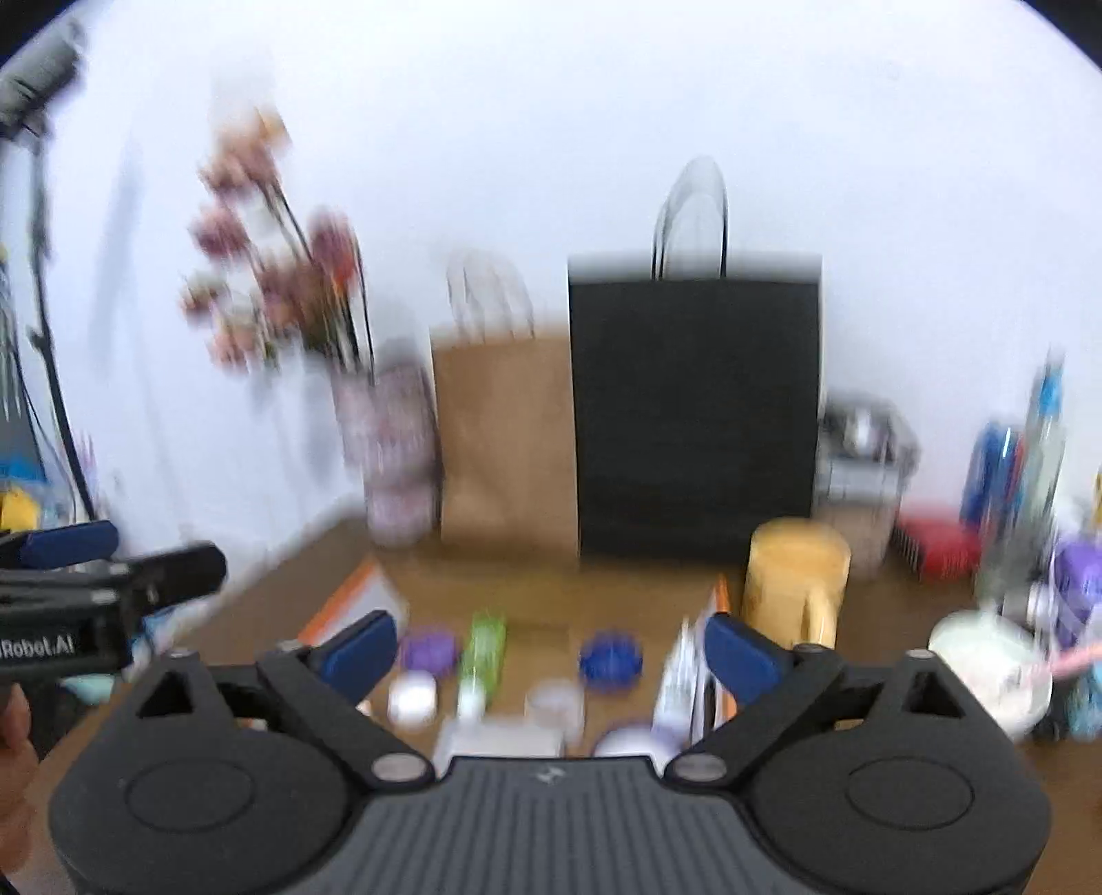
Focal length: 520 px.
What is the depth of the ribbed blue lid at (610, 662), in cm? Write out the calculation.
Real span ≈ 5.4 cm
Edge pixels: (578, 662), (643, 662)
Apparent span = 643 − 578 = 65 px
Depth = focal length × real span / apparent span = 520 × 5.4 / 65 = 43.2 cm
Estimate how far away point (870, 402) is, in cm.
51.6
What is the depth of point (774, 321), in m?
0.426
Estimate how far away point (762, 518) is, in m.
0.502
